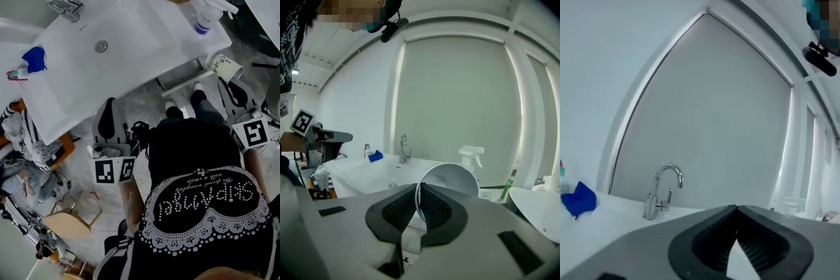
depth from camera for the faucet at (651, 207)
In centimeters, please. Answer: around 46.6 cm
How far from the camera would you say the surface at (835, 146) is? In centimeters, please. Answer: around 184.4 cm
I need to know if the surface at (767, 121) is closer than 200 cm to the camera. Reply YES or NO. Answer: YES
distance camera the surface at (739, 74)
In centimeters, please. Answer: around 104.1 cm
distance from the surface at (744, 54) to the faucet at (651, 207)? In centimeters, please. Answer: around 153.7 cm
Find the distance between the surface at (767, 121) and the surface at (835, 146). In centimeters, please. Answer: around 297.0 cm
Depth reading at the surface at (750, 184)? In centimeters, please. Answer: around 98.2 cm
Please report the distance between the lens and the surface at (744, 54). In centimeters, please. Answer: around 109.9 cm
